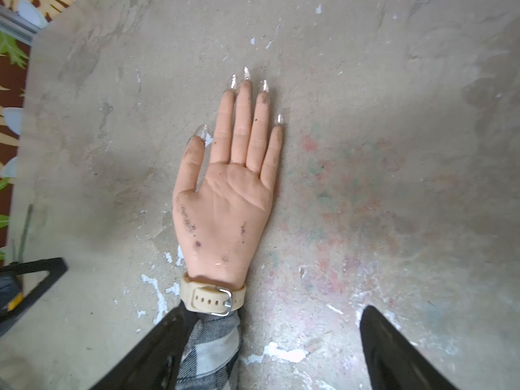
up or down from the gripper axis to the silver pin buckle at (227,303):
Down.
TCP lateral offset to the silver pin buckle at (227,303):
4 centimeters to the left.
